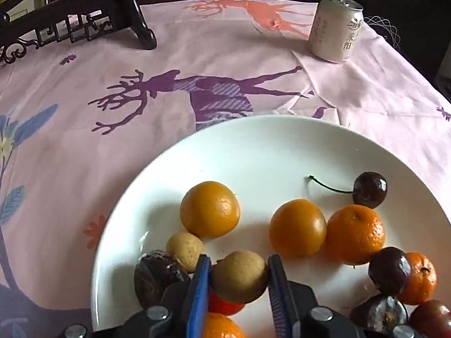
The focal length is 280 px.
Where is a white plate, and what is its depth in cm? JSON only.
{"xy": [263, 157], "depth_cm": 21.0}
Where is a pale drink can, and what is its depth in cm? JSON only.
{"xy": [338, 22], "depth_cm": 28.5}
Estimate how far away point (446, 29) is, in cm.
87.0
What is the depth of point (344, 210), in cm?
16.7
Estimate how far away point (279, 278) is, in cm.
10.1
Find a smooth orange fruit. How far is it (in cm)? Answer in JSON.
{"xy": [298, 225], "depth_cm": 15.7}
